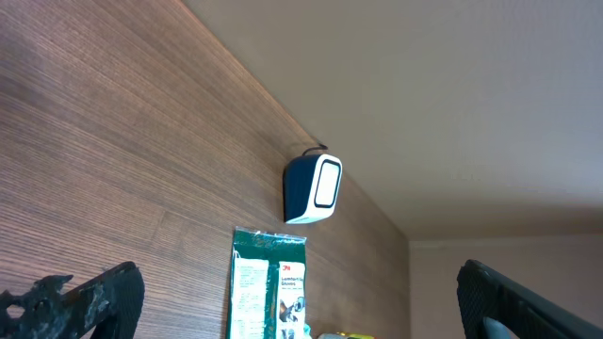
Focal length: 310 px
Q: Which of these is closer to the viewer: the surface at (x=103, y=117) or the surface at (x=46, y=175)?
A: the surface at (x=46, y=175)
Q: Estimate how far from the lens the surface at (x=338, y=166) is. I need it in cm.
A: 55.1 centimetres
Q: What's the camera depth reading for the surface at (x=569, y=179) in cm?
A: 65.4 centimetres
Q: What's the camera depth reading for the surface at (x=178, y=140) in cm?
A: 38.9 centimetres
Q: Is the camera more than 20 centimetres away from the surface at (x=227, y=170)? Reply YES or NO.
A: YES
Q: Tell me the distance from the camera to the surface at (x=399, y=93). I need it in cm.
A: 52.1 centimetres
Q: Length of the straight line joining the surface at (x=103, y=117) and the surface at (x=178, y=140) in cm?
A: 8.9 centimetres
